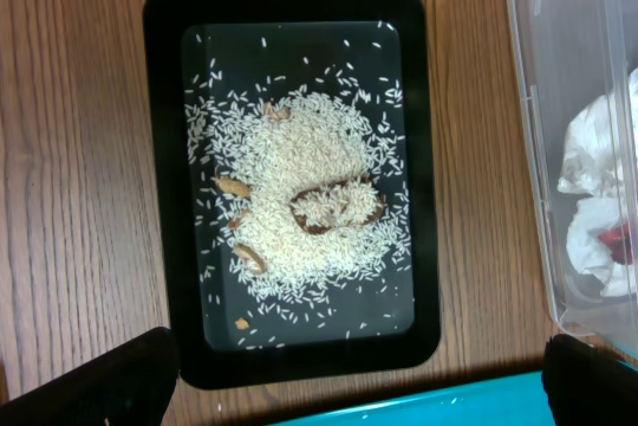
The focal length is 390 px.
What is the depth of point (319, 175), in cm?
29.6
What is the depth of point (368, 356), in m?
0.309
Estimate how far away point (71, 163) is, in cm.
27.8
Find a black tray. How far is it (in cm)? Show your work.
Pixel: (217, 366)
Edges: (158, 195), (432, 180)
Apparent size = √((432 - 158)² + (195 - 180)²) = 274 px
Physical size ≈ 21.0 cm
Depth = focal length · physical size / apparent size = 390 · 21.0 / 274 = 29.9 cm
